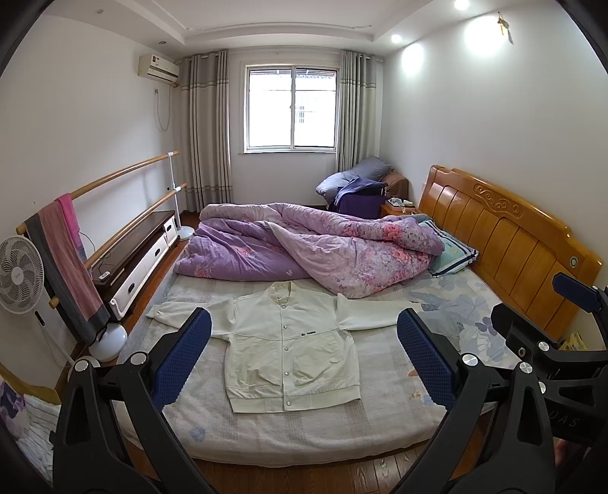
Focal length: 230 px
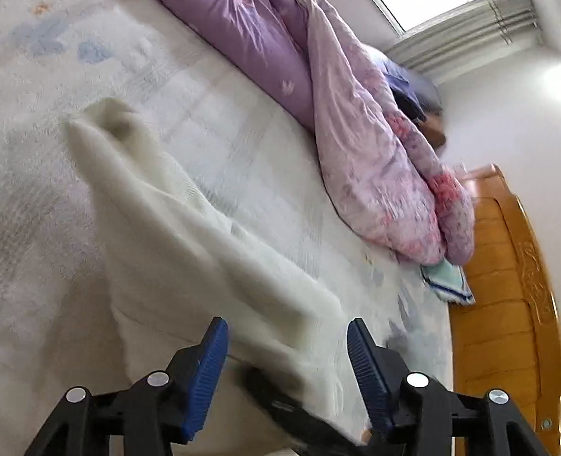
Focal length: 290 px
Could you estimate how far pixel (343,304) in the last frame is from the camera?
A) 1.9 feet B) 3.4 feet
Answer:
A)
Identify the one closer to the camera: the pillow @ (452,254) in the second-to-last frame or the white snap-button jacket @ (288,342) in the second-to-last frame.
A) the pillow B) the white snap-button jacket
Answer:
B)
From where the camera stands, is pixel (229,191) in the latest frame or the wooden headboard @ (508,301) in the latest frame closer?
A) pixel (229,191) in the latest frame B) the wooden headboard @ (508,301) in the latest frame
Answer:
A)
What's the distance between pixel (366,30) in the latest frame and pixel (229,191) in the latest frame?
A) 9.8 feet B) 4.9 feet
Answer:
A)
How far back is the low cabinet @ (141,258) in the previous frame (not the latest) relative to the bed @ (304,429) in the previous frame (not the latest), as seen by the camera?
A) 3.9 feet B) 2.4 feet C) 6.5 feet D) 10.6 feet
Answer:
A)
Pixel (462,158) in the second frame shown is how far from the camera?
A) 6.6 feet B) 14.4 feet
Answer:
A)
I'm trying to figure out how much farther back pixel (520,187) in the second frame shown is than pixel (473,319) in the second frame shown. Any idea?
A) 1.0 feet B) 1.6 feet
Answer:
A)
